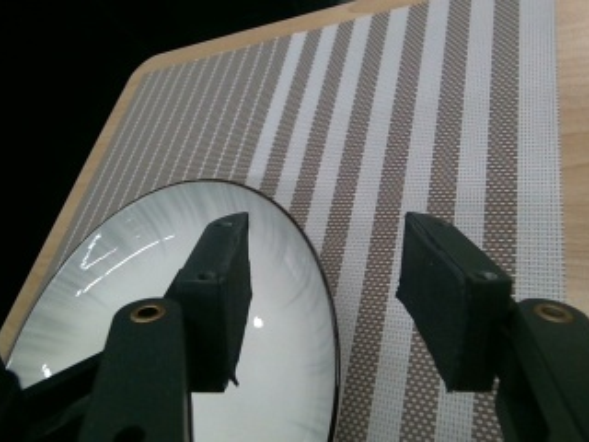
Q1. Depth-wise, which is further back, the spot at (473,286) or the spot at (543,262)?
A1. The spot at (543,262) lies farther out.

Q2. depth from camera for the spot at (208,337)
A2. Maybe 7.4 cm.

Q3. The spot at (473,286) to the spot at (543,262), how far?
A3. Roughly 9.2 cm in a straight line.

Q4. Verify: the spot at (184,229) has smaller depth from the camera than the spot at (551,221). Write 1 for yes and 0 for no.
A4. 0

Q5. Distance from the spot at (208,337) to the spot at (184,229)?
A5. They're about 14.2 cm apart.

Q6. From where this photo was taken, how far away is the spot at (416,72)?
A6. I'd estimate 20.8 cm.

